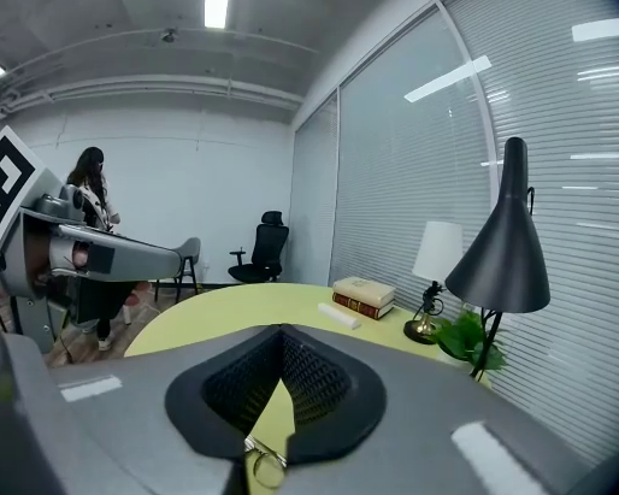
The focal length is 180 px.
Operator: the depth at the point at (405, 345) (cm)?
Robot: 51.1 cm
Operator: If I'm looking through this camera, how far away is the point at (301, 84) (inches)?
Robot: 81.0 in
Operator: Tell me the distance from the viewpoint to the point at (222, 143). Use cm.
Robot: 206.4 cm
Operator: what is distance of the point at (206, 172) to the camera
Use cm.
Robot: 204.4 cm
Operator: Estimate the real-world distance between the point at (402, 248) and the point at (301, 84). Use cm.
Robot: 266.3 cm
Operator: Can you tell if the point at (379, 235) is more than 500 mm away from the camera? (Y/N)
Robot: Y
